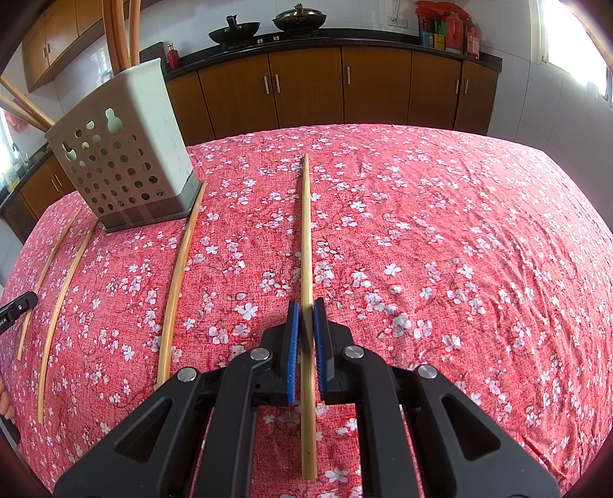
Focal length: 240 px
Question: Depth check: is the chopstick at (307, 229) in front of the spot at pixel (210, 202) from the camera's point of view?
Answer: yep

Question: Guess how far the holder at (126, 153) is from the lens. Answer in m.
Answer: The depth is 0.139 m.

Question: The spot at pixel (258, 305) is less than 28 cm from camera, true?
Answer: yep

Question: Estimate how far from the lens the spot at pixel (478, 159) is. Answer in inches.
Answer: I'd say 9.5 in.

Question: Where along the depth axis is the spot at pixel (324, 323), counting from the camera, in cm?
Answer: The depth is 9.4 cm.

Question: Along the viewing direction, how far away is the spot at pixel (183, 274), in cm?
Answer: 15.5 cm.

